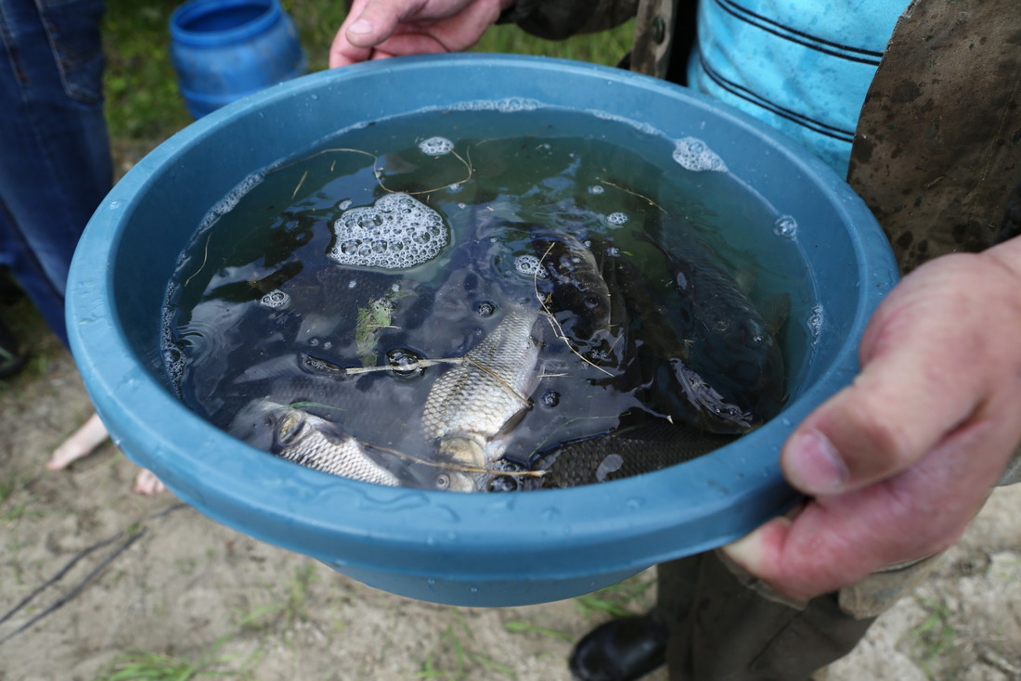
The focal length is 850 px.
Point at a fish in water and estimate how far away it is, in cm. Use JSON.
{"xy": [614, 456], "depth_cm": 39.7}
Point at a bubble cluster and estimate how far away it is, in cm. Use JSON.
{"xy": [388, 234], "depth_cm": 53.9}
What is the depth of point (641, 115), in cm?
56.6
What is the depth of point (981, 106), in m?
0.441
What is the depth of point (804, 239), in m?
0.481
